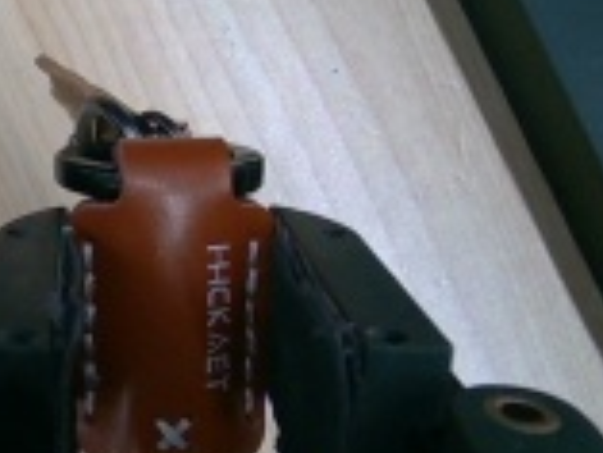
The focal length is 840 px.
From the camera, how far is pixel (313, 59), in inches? It's about 9.2 in away.
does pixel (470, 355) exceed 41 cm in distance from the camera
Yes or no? no
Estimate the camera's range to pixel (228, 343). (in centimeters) Estimated at 8.9 cm.
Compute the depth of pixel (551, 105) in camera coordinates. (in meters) About 0.226 m.
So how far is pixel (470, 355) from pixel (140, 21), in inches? roughly 5.0 in
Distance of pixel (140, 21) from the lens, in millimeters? Estimated at 226 mm.
